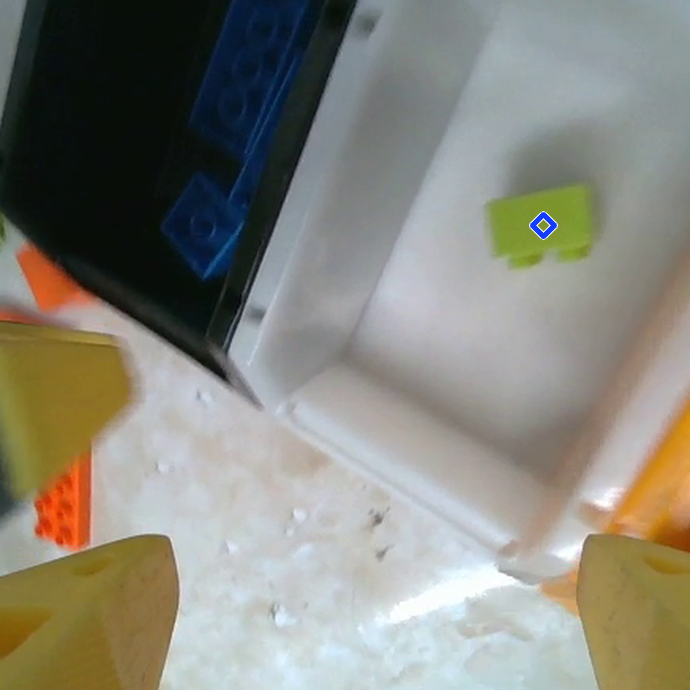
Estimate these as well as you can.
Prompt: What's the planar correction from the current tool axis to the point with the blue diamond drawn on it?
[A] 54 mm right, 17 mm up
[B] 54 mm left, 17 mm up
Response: A

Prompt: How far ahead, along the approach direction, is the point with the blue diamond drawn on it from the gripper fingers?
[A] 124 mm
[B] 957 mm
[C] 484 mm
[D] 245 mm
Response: A

